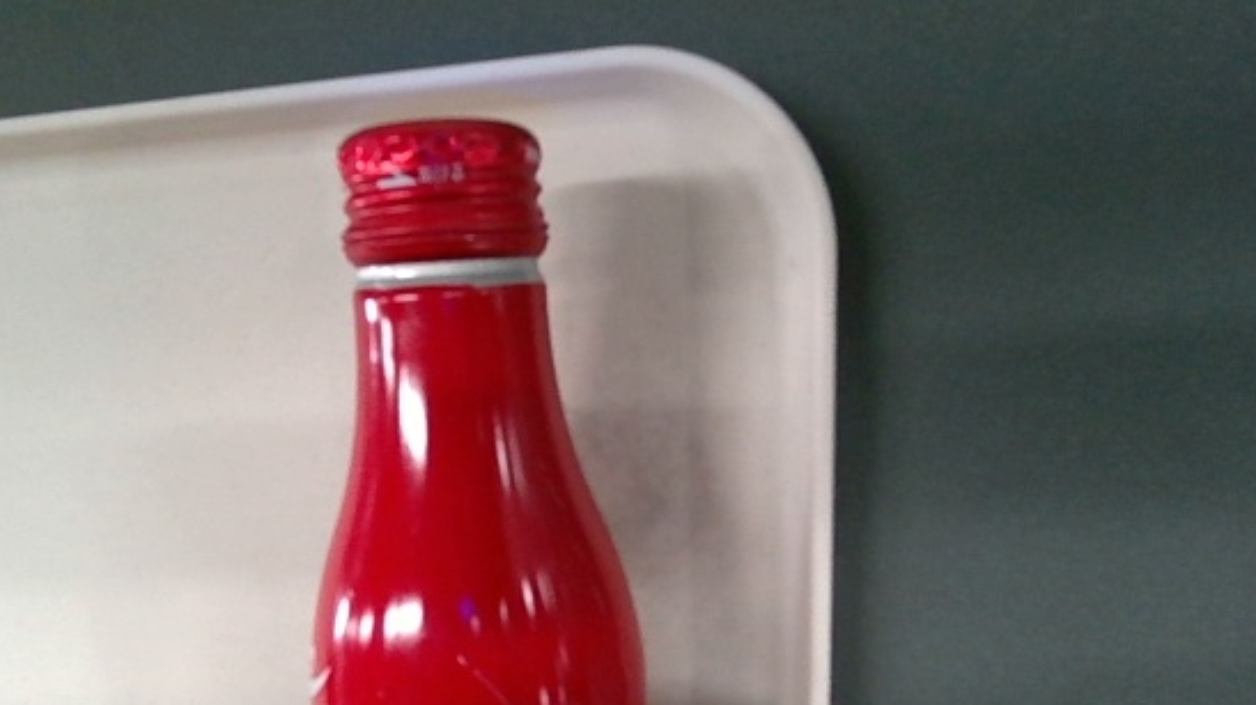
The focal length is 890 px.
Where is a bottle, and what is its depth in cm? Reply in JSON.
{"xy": [478, 671], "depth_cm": 10.4}
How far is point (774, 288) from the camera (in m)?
0.153
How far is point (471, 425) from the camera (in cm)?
10.6
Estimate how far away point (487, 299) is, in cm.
10.6
